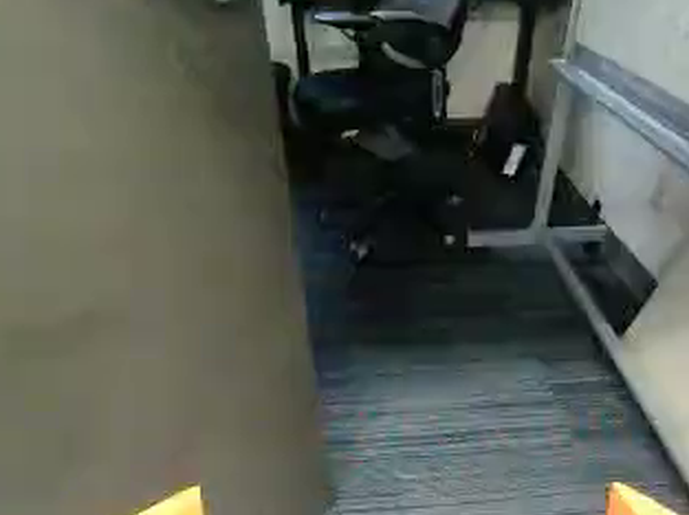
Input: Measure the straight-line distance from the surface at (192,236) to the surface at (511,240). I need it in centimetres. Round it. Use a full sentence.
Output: The surface at (511,240) lies at a distance from the surface at (192,236) of about 162 centimetres.
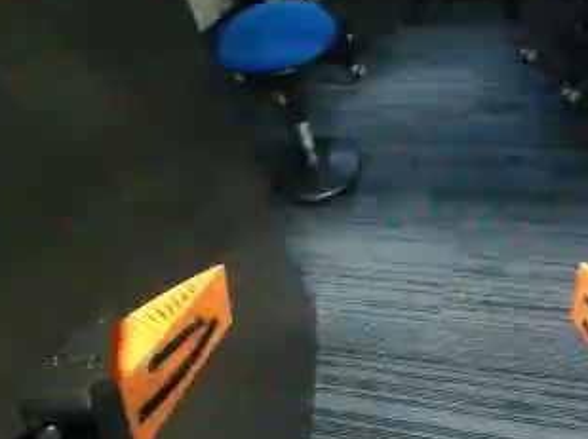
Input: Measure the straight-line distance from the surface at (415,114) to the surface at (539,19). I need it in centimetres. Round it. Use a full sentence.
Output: The surface at (539,19) lies at a distance from the surface at (415,114) of about 99 centimetres.
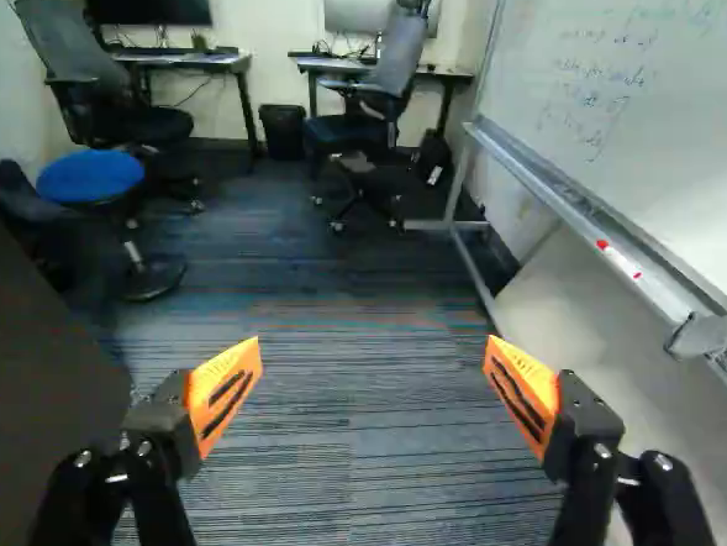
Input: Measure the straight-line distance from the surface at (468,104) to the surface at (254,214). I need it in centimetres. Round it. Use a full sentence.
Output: The surface at (254,214) lies at a distance from the surface at (468,104) of about 176 centimetres.
